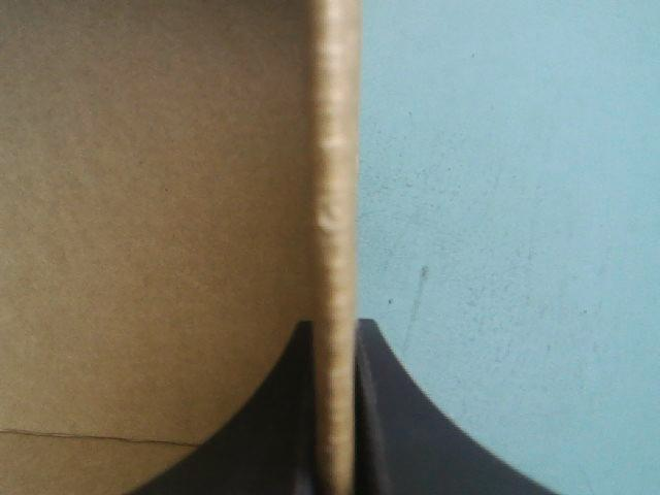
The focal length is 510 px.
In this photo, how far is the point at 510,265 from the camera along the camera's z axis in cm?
42.2

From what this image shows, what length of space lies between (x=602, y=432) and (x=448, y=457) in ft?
1.292

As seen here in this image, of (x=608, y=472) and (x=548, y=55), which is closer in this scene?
(x=608, y=472)

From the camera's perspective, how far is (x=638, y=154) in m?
0.455

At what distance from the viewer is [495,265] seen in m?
0.421

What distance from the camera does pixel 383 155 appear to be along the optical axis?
445mm

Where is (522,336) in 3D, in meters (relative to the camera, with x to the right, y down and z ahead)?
(0.153, 0.089, 0.406)

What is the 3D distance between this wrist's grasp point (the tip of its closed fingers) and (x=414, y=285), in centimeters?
29.9

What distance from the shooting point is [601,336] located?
408 mm

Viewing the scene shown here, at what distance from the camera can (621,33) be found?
0.489m

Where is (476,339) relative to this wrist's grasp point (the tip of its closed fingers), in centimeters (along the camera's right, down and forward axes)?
(11.5, 5.9, 28.1)

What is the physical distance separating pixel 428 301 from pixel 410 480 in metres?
0.357

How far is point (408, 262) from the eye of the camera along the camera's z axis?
418mm

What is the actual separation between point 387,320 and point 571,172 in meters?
0.210

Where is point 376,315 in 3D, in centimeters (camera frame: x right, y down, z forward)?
(3.8, 7.2, 40.5)

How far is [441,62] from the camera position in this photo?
18.65 inches

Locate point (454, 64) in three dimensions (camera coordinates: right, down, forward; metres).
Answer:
(0.116, -0.148, 0.474)

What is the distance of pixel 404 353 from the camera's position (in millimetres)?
397

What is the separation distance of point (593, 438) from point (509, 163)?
0.227m

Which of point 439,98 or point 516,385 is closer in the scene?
point 516,385

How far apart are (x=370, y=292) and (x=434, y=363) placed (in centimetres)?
7.3

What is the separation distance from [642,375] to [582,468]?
8.8cm

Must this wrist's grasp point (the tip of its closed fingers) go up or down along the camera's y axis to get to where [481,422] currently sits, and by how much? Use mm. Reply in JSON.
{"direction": "down", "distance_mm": 117}

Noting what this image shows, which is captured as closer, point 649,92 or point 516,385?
point 516,385

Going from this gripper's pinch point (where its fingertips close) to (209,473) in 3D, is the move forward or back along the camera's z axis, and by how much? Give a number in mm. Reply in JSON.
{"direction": "back", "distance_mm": 59}
